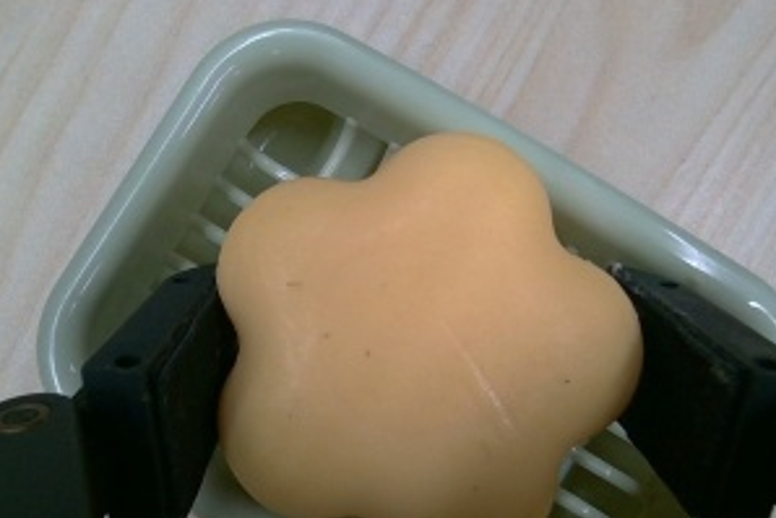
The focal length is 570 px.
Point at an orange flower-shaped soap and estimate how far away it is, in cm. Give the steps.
Pixel: (438, 337)
Endpoints: (240, 350), (639, 350)
Span in pixels = 639 - 240 = 399 px
Real span ≈ 5.7 cm
Distance from the camera = focal length * real span / span in pixels = 570 * 5.7 / 399 = 8.1 cm
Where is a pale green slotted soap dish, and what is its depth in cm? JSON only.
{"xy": [298, 102], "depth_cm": 11.7}
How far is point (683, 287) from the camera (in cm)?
9.9
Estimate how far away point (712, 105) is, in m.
0.132
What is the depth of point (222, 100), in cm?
10.4
